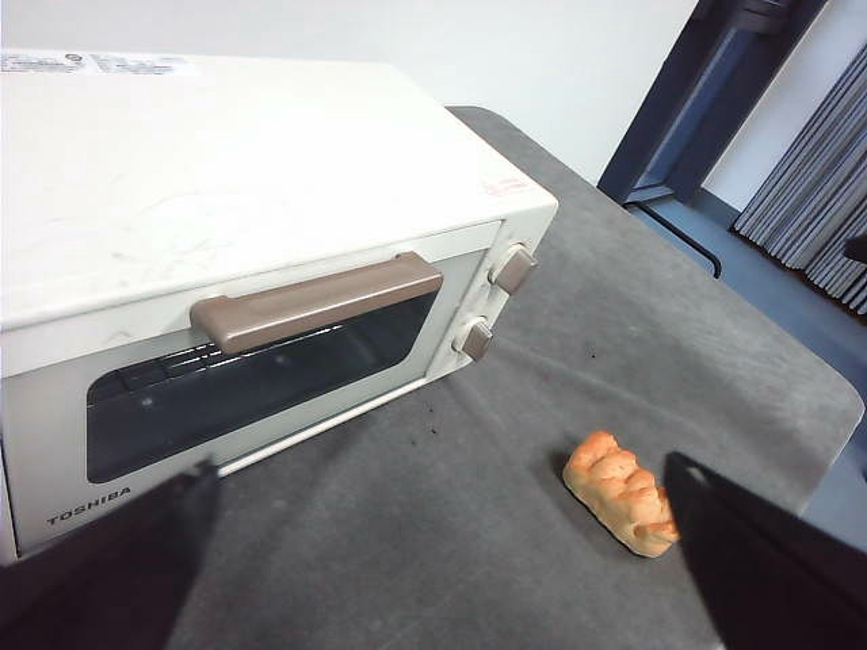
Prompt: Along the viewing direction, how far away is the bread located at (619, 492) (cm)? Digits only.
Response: 49

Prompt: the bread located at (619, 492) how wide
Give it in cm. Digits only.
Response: 6

